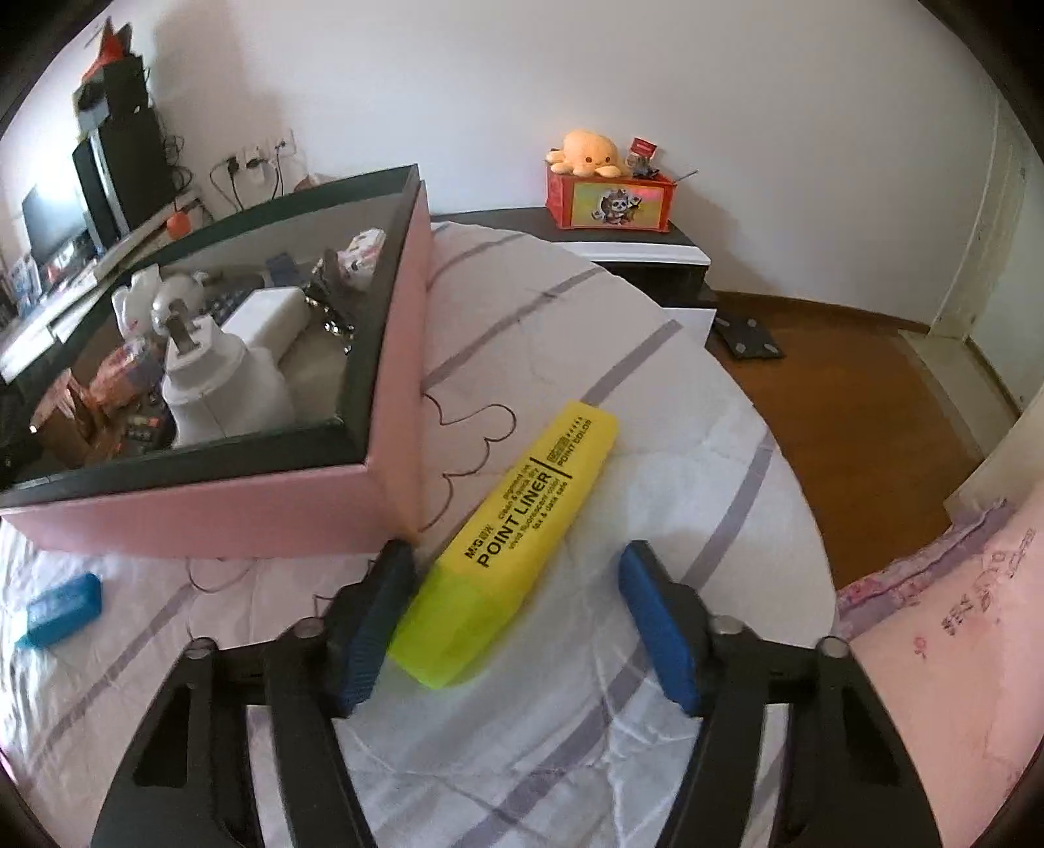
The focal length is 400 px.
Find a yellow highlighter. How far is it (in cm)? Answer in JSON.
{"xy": [480, 581], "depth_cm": 10.0}
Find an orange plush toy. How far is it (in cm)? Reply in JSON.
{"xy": [585, 154], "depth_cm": 78.9}
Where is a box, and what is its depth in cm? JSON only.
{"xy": [578, 201], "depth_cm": 88.1}
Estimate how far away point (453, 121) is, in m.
0.82
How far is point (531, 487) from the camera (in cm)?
11.9
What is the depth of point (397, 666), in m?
0.10
